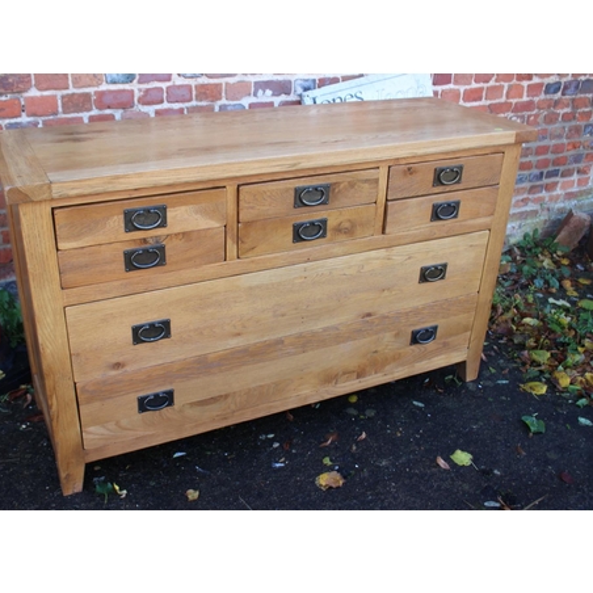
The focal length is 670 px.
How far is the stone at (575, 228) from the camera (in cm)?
445.3
